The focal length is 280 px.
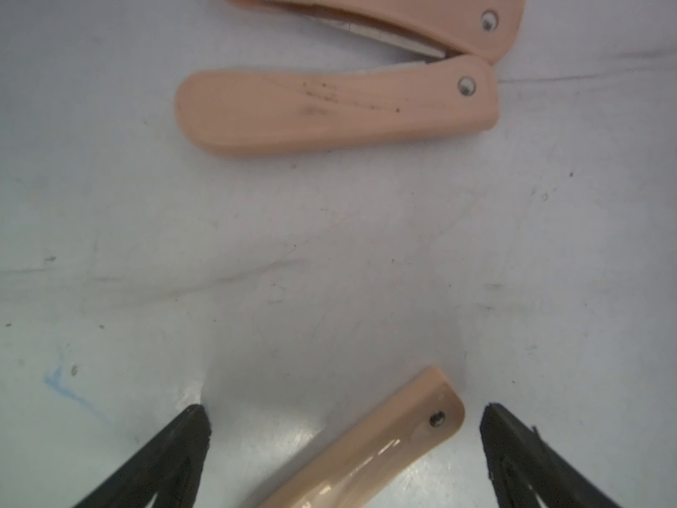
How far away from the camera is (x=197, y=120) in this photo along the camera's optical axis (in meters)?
0.08

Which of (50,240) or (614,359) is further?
(614,359)

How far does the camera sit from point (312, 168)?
0.09 meters

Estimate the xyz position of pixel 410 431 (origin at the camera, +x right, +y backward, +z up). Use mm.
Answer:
(25, -98, -57)

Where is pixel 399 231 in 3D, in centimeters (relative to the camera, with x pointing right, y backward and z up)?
(2.0, -9.5, 0.7)

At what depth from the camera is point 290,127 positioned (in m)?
0.08

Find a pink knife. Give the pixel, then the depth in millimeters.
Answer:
(378,448), 98 millimeters

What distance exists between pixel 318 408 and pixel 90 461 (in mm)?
76

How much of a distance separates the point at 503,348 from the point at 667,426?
0.08 meters

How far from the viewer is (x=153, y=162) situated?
8.7 centimetres

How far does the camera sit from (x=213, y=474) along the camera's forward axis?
0.316ft

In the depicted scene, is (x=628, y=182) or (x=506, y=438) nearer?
(x=506, y=438)

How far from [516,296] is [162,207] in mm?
121

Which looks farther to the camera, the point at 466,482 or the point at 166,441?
the point at 466,482

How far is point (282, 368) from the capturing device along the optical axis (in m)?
0.10

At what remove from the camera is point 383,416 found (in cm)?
9.8

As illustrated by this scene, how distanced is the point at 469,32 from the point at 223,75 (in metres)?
0.07

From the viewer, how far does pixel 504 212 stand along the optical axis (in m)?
0.10
